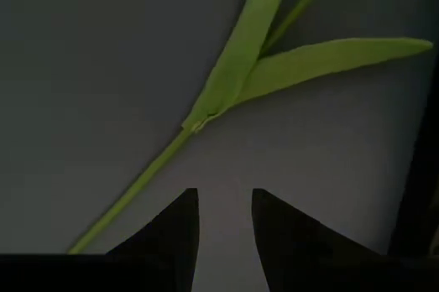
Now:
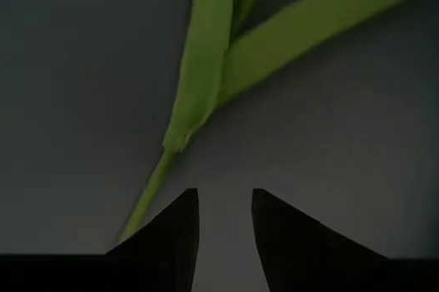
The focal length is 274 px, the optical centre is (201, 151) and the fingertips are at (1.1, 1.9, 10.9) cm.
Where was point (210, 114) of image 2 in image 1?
[226, 110]
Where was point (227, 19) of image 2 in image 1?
[262, 37]
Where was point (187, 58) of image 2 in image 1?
[220, 64]
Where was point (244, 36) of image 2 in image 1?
[269, 57]
